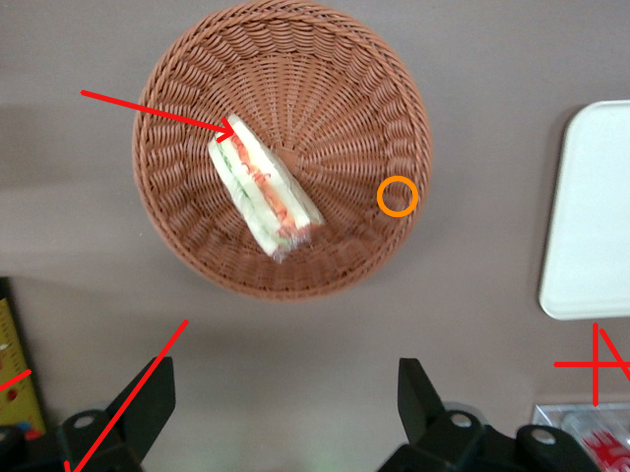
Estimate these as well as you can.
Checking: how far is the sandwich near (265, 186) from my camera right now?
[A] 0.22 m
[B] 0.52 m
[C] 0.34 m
C
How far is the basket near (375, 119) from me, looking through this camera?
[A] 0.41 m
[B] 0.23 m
A
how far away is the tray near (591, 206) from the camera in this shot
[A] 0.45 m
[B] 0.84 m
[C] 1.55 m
A
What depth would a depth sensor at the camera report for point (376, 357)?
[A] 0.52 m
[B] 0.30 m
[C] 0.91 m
A
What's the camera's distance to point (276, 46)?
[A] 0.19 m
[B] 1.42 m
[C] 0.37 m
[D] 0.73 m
C
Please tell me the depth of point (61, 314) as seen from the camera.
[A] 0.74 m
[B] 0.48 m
B
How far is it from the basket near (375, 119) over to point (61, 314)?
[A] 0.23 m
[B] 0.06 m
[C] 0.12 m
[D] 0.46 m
D
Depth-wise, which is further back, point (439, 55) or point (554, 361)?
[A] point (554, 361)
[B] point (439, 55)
A
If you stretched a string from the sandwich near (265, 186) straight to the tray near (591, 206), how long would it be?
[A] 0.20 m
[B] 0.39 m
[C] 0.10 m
B
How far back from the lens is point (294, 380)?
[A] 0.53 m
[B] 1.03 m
A
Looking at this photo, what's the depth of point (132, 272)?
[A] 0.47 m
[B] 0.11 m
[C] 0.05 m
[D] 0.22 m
A
